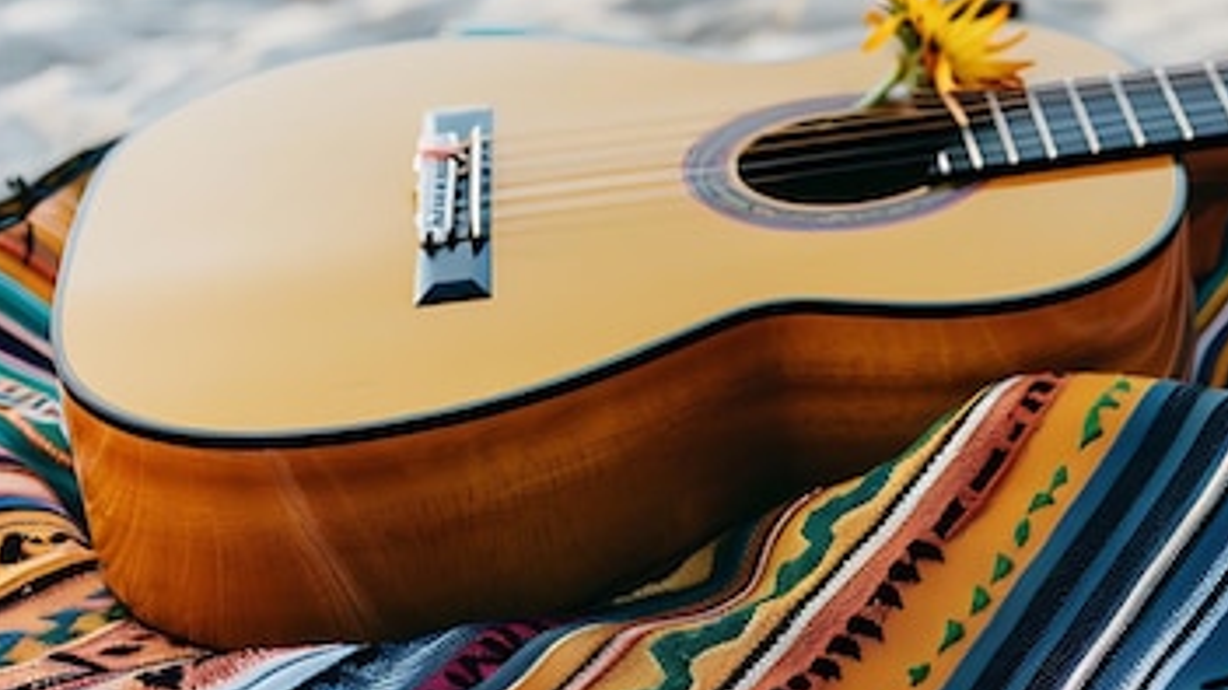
> How far into the scene is the guitar soundhole at [823, 166], counting from the camera?
5 ft
> How far from the spot at pixel [166, 232] is the guitar soundhole at [823, 166]?
1 ft
> The yellow flower at [942, 36] is how far from the camera?
5 ft
